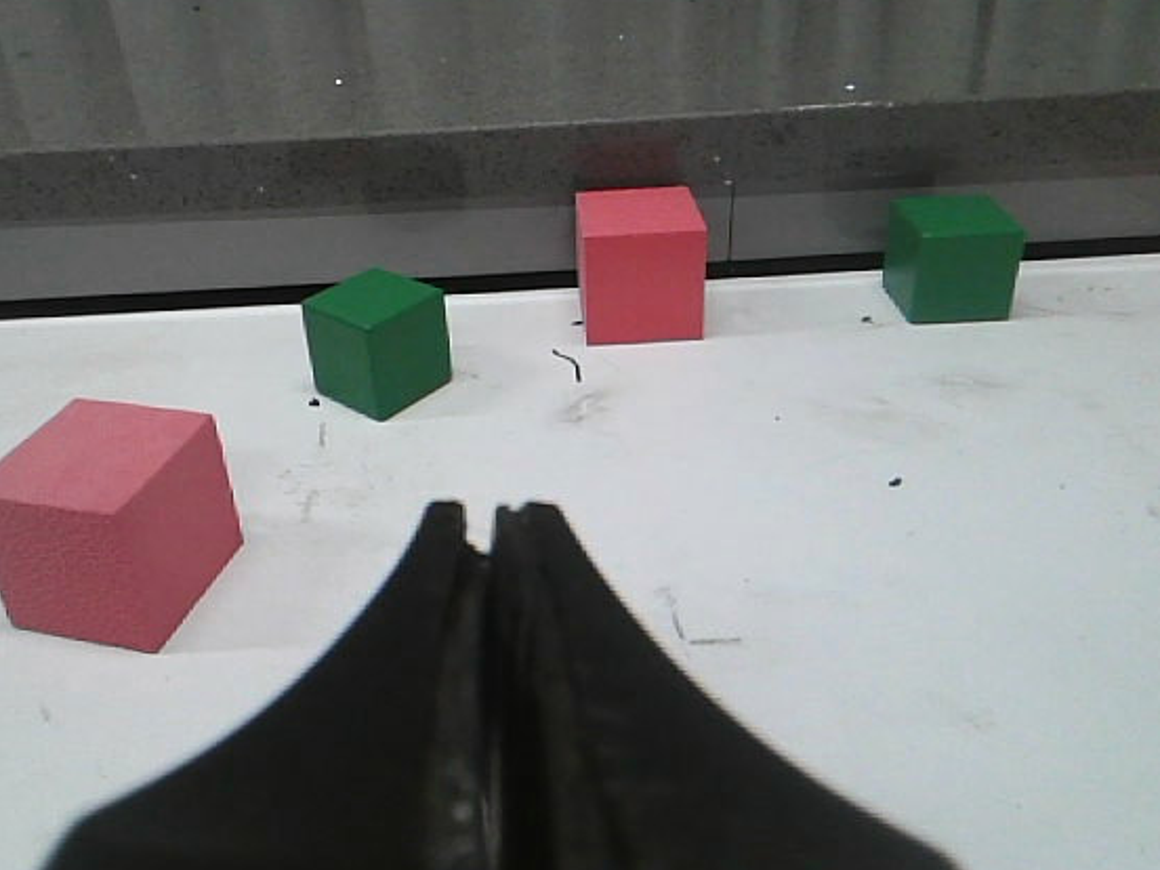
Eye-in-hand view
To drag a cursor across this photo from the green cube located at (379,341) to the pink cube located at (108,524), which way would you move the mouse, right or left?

left

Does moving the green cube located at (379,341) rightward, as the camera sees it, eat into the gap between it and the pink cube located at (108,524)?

no

